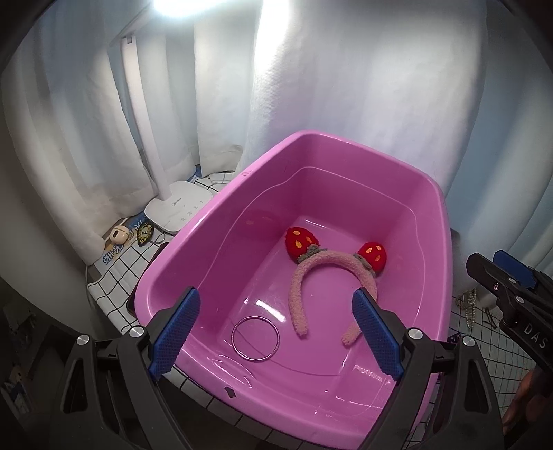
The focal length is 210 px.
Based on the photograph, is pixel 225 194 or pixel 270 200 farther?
pixel 270 200

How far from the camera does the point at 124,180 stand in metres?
0.360

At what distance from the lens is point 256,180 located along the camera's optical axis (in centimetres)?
24.9

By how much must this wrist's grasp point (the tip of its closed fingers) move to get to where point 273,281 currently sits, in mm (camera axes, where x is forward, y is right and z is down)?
(216, -5, 49)

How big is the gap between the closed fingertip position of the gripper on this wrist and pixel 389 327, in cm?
7.5

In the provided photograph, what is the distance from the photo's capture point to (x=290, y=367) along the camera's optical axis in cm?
26.3

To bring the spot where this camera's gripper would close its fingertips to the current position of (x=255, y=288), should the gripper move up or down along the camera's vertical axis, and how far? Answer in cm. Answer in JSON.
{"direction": "down", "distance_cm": 5.8}

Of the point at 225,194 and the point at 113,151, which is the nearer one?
the point at 225,194

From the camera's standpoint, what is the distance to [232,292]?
293 mm

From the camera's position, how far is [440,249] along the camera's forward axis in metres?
0.185

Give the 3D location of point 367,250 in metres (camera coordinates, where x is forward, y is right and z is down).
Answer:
(0.353, 0.162, 0.034)

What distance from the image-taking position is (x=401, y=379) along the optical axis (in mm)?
48

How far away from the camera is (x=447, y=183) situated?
237 mm

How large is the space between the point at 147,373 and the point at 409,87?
0.372 meters

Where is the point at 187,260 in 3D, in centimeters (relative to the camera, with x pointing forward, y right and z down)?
(18.5, -8.2, 2.7)

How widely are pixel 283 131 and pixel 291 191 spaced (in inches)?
4.03

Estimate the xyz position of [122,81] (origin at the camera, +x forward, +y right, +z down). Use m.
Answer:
(0.219, -0.260, -0.253)

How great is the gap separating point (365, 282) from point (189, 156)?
0.480 meters

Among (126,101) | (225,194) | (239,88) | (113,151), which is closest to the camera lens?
(225,194)

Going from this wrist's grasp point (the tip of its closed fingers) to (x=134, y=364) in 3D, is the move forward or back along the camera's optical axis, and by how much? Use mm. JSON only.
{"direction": "back", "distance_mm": 81}

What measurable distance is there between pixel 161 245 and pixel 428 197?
0.479 metres

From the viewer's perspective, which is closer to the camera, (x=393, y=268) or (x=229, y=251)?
(x=229, y=251)

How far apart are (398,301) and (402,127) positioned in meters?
0.253

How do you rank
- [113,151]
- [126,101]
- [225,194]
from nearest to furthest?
[225,194]
[126,101]
[113,151]

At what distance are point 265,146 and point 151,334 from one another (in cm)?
30.5

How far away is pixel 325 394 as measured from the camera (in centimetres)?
23.5

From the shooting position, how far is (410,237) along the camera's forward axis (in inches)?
11.29
